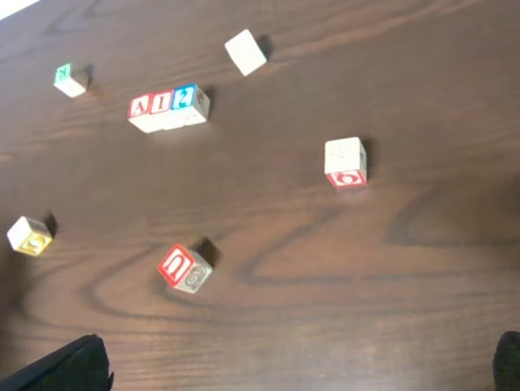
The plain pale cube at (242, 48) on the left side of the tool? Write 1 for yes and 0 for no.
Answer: 1
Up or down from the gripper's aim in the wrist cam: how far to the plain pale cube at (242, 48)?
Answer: Up: 6.1 centimetres.
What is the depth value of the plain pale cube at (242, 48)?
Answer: 42.5 centimetres.
